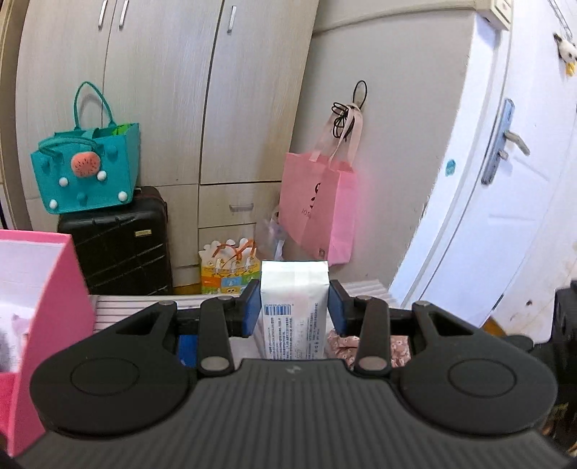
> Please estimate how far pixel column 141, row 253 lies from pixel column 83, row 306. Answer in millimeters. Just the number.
571
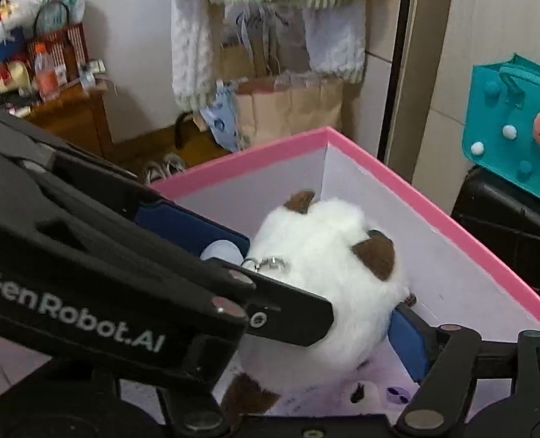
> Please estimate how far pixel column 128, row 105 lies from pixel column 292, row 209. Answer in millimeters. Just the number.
1499
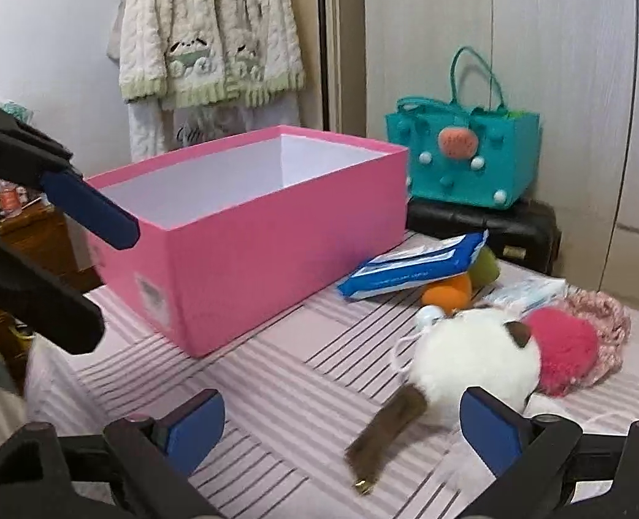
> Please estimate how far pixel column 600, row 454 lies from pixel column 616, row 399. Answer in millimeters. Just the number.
272
